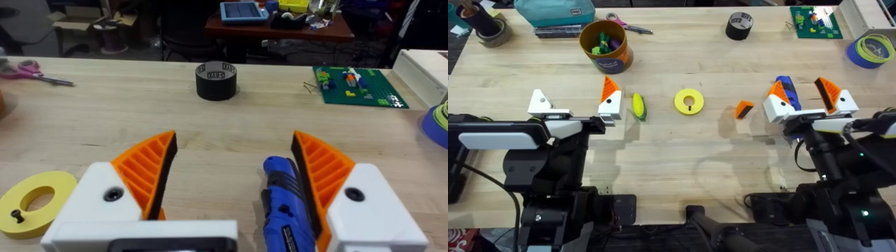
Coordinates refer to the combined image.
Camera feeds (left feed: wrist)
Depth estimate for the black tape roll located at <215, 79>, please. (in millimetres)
496
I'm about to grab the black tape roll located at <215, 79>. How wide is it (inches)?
3.1
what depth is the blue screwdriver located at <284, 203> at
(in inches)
11.2
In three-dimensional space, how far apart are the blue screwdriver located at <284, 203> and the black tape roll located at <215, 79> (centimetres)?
28.8
